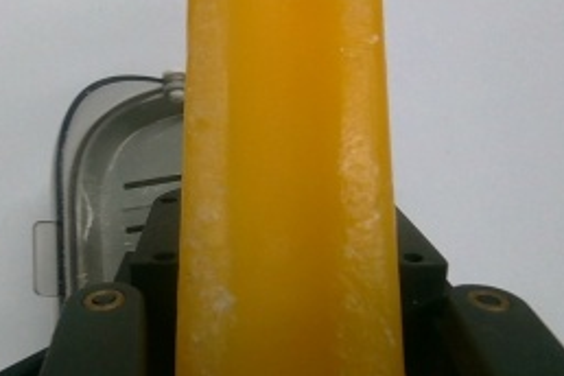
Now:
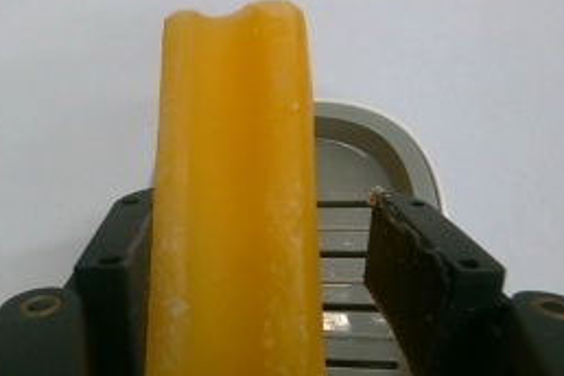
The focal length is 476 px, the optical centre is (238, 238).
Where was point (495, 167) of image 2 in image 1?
[404, 124]
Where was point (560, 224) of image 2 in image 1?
[468, 171]
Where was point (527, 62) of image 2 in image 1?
[430, 22]
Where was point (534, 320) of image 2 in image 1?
on the gripper
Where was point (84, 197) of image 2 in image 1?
[14, 189]
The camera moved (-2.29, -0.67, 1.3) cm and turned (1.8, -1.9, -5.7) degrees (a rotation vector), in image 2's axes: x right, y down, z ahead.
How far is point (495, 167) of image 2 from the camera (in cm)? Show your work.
Same point in image 1: (404, 124)
Lens distortion: small
Without the rotation = (404, 124) rotated by (-1.8, 1.9, 5.7) degrees = (431, 156)
Shift in x = 431 − 495 = -64 px
Pixels from centre = 431 − 238 = 193 px
Depth = (focal length × move right − pixels from centre × move ahead) / shift = (476 × (-2.29) − 193 × 1.3) / (-64) = (-1090.04 − 250.9) / (-64) = -1340.94 / (-64) = 21.0 cm
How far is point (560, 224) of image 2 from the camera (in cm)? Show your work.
Same point in image 1: (468, 171)
Lens distortion: small
Without the rotation = (468, 171) rotated by (-1.8, 1.9, 5.7) degrees = (492, 209)
Shift in x = 492 − 560 = -68 px
Pixels from centre = 492 − 238 = 254 px
Depth = (focal length × move right − pixels from centre × move ahead) / shift = (476 × (-2.29) − 254 × 1.3) / (-68) = (-1090.04 − 330.2) / (-68) = -1420.24 / (-68) = 20.9 cm
